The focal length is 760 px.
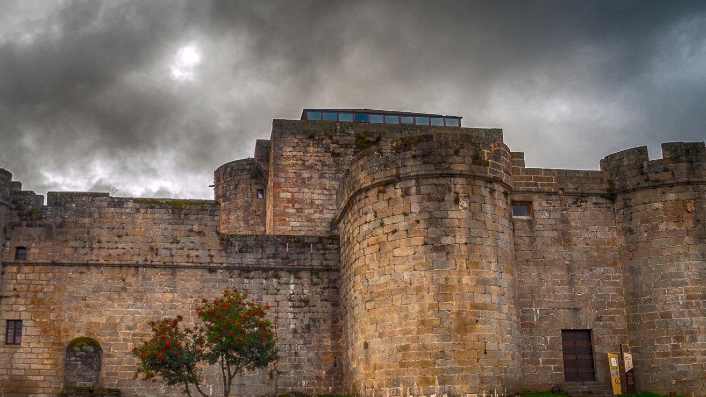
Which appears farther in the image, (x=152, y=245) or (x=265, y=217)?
(x=265, y=217)

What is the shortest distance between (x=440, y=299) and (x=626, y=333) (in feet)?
21.4

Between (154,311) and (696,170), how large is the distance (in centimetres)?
1671

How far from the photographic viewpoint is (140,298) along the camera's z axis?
77.2 feet

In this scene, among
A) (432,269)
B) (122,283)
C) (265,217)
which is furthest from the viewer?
(265,217)

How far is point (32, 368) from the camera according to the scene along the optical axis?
22.5 metres

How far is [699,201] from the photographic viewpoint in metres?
21.9

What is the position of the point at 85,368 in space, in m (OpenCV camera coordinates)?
(-8.03, 5.10, 22.42)

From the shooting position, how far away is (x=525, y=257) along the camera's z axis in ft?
72.8

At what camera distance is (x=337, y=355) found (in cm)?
2391

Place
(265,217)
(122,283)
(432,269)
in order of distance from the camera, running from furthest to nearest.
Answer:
(265,217), (122,283), (432,269)

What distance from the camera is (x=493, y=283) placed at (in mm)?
19719

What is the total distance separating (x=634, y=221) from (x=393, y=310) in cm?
809

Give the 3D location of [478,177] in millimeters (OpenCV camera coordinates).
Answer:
(3331, -552, 20297)

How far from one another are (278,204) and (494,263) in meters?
10.5

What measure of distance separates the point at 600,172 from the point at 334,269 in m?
8.86

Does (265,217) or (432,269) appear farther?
(265,217)

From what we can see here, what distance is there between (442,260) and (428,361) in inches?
101

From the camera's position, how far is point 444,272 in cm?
1936

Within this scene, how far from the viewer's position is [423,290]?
19377 mm

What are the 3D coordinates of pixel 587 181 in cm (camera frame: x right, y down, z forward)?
(710, -53, 2324)

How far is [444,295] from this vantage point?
19211 mm
